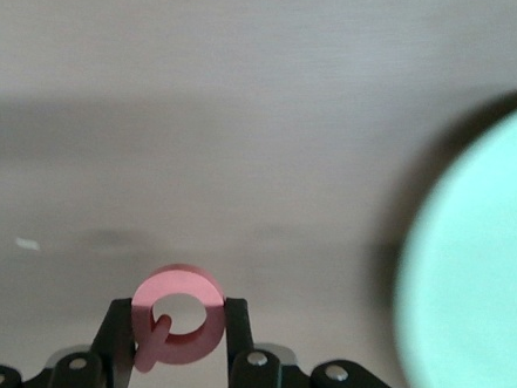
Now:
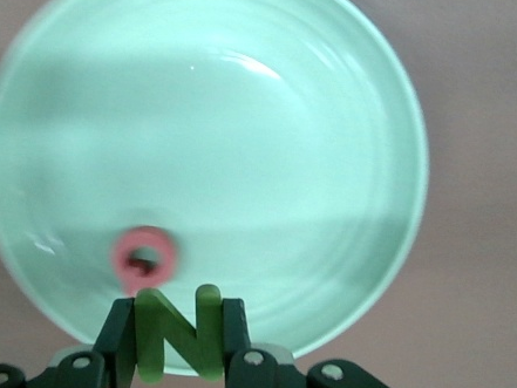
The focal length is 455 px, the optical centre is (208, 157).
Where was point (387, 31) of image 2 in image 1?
out of view
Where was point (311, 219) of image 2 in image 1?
out of view
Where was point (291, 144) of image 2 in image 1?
out of view
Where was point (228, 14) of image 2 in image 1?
out of view
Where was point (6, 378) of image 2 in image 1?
on the gripper
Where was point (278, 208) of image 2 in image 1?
out of view
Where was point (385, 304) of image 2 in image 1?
out of view
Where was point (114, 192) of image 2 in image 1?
[485, 289]
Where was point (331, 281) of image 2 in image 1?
out of view
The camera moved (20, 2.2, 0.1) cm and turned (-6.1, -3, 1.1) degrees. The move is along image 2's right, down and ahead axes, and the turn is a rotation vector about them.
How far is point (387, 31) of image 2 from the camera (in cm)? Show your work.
In image 1: out of view, so can't triangulate
Depth ≈ 20.8 cm
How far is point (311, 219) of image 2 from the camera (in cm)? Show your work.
In image 1: out of view, so can't triangulate
Depth ≈ 22.6 cm
